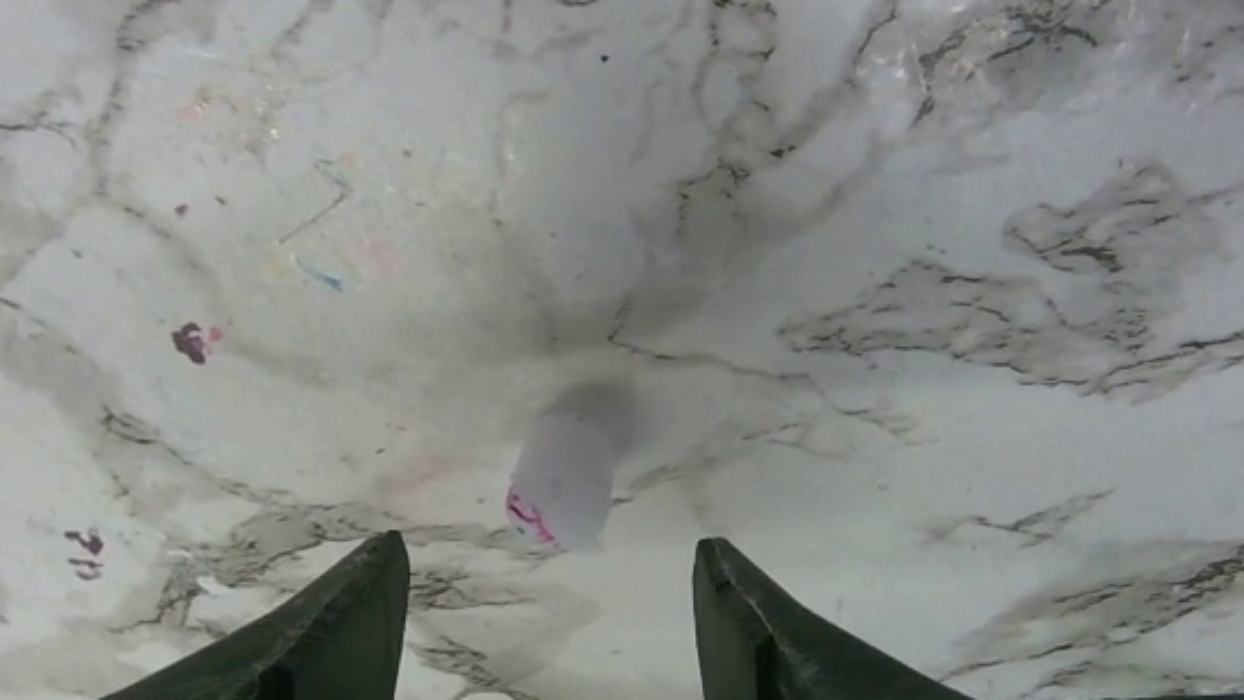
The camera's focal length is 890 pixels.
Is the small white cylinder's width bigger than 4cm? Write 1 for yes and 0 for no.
0
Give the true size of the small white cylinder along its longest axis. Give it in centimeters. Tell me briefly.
Around 2.8cm, longest side.
